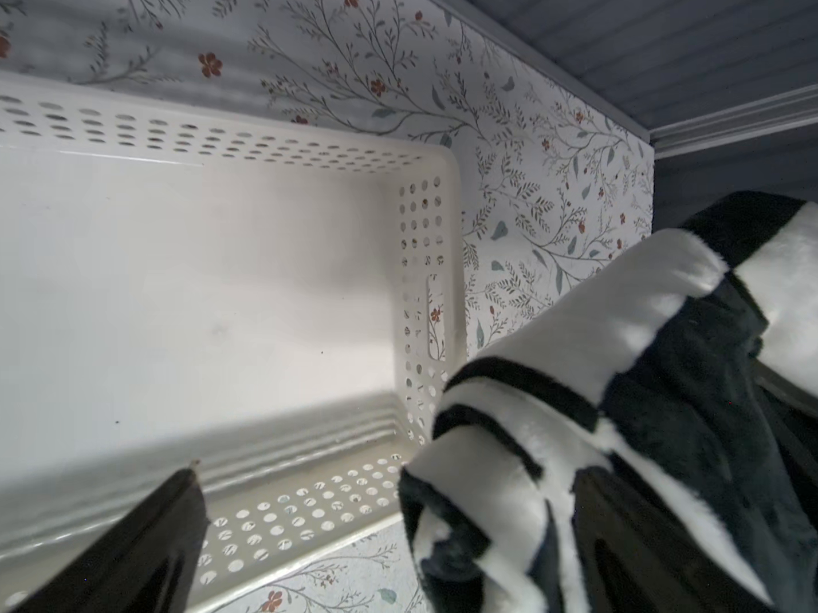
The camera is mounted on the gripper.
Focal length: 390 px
How far does the arm still need to advance before the fingertips are even with the white basket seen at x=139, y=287 (cm)? The forward offset of the white basket from the gripper's fingertips along the tool axis is 16.1 centimetres.
What is the projected distance from the fingertips to the cloth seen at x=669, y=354 along the approach direction (cm)? Only counting the approach direction, the cloth is forward of the fingertip plane by 6.2 centimetres.
Which direction, left or right, aligns the end effector with the cloth? The cloth lies to the gripper's right.
